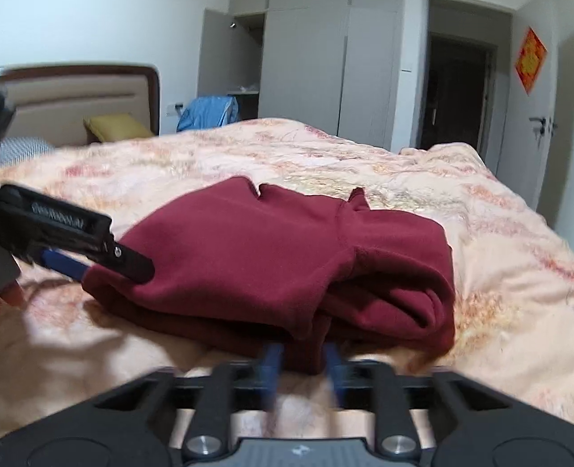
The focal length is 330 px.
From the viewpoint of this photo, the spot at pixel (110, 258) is 0.179 m away.
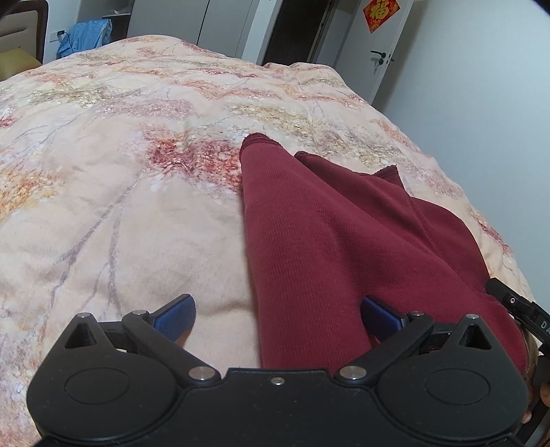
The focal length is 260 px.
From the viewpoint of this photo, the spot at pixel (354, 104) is 0.698 m away.
